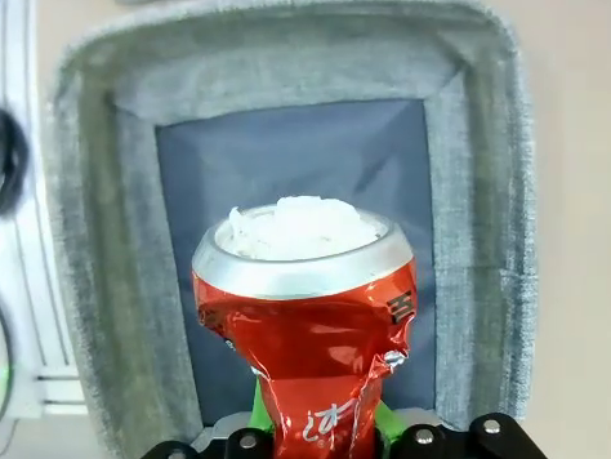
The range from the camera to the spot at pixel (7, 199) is 15.9 in.
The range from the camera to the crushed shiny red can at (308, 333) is 3.8 in.
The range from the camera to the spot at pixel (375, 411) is 4.6 in.
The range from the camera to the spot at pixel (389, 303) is 3.9 in.
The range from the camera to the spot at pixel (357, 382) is 4.0 in.
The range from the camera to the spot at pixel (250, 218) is 4.3 in.
